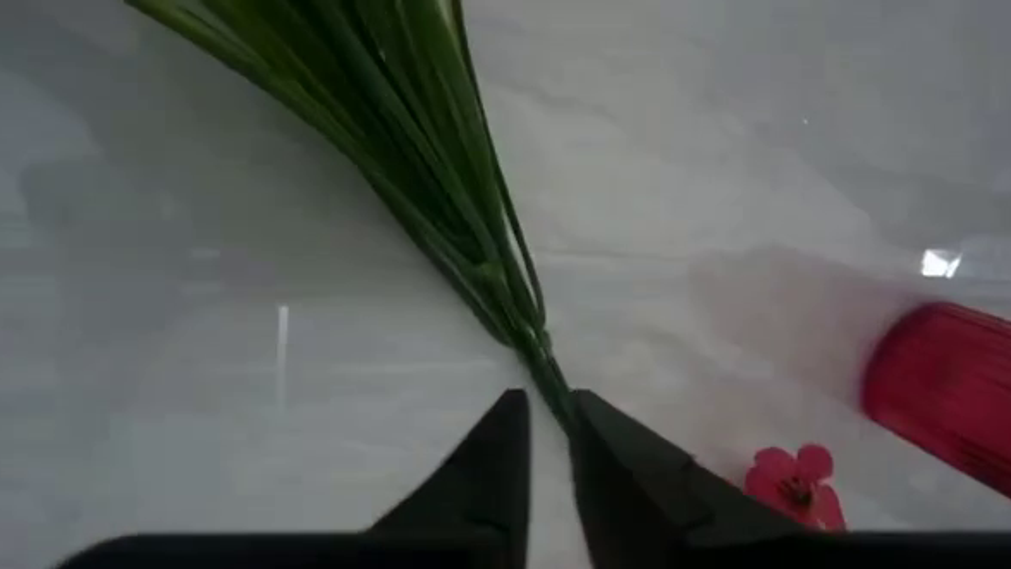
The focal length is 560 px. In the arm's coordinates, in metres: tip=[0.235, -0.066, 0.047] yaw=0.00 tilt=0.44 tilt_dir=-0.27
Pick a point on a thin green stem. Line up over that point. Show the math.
Thin green stem: at (539, 351)
Where the gripper would land: (459, 309)
Offset right in the picture ≈ 0.020 m
Offset up in the picture ≈ -0.013 m
Picture right, in the arm's axes = (cos(yaw), sin(yaw)) = (cos(0.00), sin(0.00)) = (1.000, 0.000)
Picture up, in the arm's axes = (-sin(yaw), cos(yaw)) = (0.000, 1.000)
Move = offset right × picture right + offset up × picture up = 0.020 × (1.000, 0.000) + (-0.013) × (0.000, 1.000) = (0.020, -0.013) m
Goal = tip + move = (0.235, -0.066) + (0.020, -0.013) = (0.255, -0.079) m
Distance to move = √(0.020² + (-0.013)²) = 0.024 m
Already lined up (within 0.02 m)? 0.024 ≥ 0.02, so no
